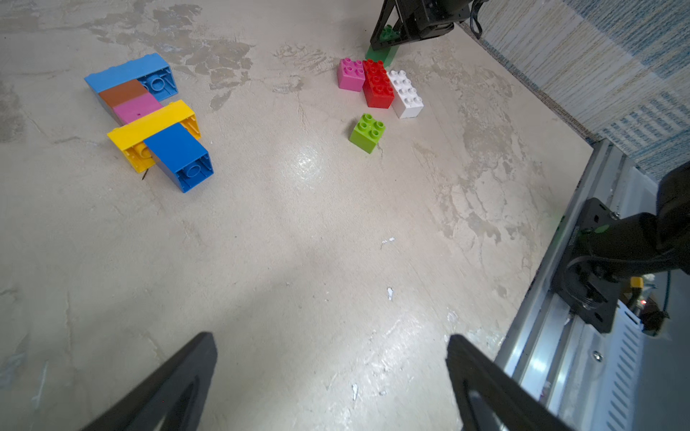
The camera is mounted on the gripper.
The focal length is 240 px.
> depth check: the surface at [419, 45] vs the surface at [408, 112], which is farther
The surface at [419, 45].
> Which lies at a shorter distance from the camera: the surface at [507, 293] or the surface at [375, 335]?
The surface at [375, 335].
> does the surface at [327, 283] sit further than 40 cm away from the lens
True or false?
False.
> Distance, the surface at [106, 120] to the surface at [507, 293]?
43.1 cm.
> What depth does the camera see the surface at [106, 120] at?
22.2 cm.
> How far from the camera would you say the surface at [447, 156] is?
32.7 cm.
